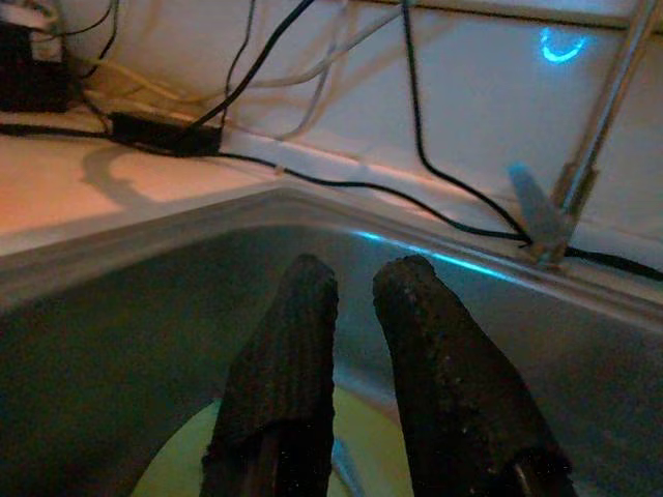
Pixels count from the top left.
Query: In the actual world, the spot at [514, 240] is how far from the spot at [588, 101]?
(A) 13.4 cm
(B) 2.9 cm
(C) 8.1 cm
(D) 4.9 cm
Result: A
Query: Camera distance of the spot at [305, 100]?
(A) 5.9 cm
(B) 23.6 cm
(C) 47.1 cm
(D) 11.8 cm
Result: C
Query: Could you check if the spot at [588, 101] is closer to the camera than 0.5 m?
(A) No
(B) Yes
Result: B
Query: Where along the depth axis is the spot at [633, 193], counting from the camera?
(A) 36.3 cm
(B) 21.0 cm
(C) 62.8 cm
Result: A
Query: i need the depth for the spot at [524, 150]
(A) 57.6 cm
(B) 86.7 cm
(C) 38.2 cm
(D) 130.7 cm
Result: C
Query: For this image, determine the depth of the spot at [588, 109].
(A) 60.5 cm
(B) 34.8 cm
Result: B
